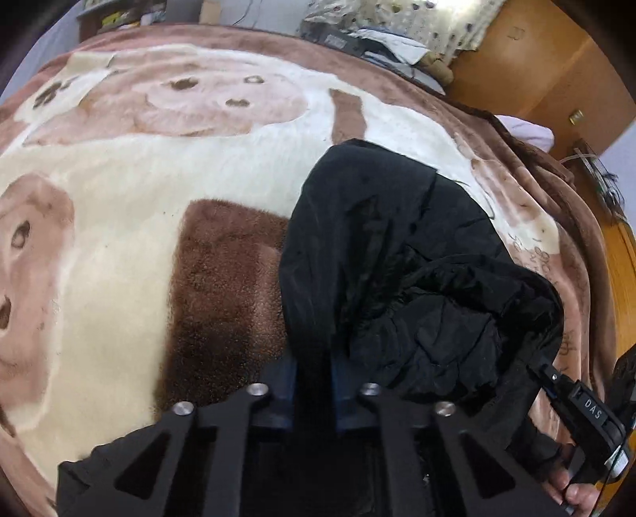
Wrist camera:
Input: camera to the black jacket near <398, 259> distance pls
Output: 17.5 centimeters
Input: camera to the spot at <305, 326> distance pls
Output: 12.0 centimeters
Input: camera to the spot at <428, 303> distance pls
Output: 18.5 centimeters
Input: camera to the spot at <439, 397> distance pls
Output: 15.7 centimeters
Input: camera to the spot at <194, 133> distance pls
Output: 20.7 centimeters
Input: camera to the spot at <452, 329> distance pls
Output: 17.8 centimeters
